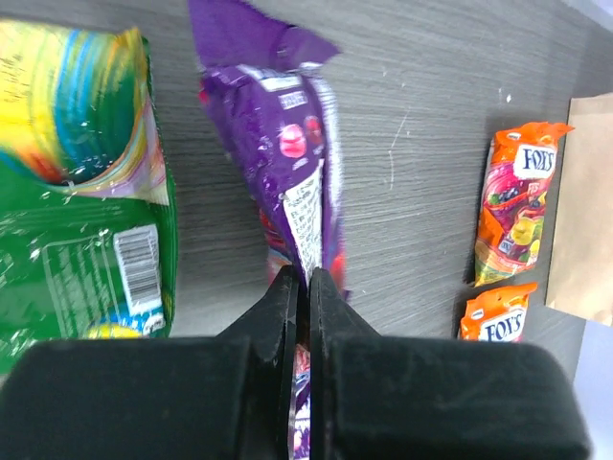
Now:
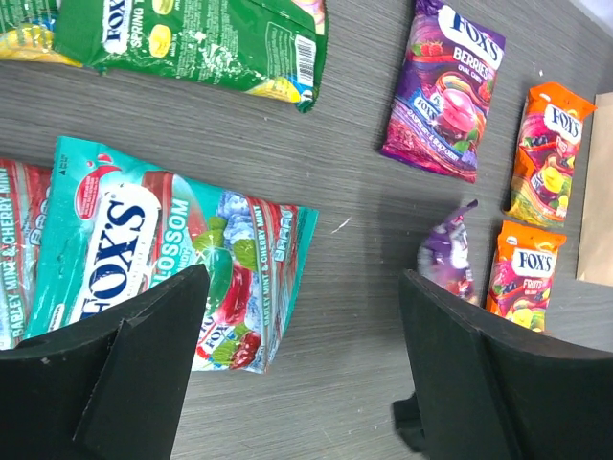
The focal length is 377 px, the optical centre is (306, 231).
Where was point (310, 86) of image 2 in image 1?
[157, 307]
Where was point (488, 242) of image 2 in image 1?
[451, 324]
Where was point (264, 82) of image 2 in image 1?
hidden
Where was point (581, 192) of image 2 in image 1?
[553, 213]
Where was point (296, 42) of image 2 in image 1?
[116, 243]
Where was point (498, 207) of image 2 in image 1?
[461, 280]
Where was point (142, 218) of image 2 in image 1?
out of view
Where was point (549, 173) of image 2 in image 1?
[519, 227]
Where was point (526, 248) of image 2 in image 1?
[493, 316]
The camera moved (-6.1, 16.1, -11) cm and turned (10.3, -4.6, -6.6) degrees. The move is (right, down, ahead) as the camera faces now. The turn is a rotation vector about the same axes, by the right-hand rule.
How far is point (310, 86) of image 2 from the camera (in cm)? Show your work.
Same point in image 1: (157, 307)
Lens distortion: small
Without the rotation = (157, 307) rotated by (-10.3, 4.6, 6.6) degrees = (173, 361)
Parallax in y = 361 - 86 = 275 px
Pixels from centre = 361 - 231 = 130 px
Depth = (focal length × move down - pixels from centre × move ahead) / parallax = (377 × 16.1 - 130 × (-11)) / 275 = (6069.7 - (-1430)) / 275 = 7499.7 / 275 = 27.3 cm
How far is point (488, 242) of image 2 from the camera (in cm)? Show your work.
Same point in image 1: (451, 324)
Lens distortion: small
Without the rotation = (451, 324) rotated by (-10.3, 4.6, 6.6) degrees = (481, 425)
Parallax in y = 425 - 242 = 183 px
Pixels from centre = 425 - 231 = 194 px
Depth = (focal length × move down - pixels from centre × move ahead) / parallax = (377 × 16.1 - 194 × (-11)) / 183 = (6069.7 - (-2134)) / 183 = 8203.7 / 183 = 44.8 cm
